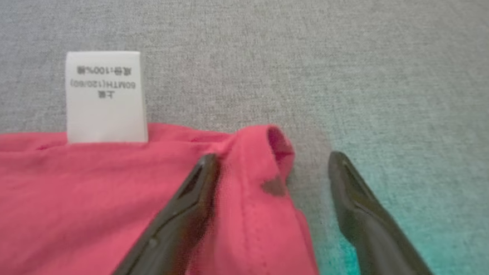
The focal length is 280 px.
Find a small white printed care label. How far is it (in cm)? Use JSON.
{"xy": [102, 73], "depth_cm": 9.2}
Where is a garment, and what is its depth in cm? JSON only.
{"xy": [35, 207], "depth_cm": 9.0}
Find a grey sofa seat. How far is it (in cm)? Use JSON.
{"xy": [414, 40], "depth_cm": 14.1}
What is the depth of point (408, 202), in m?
0.099
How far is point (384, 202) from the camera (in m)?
0.099
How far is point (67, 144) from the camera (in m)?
0.098
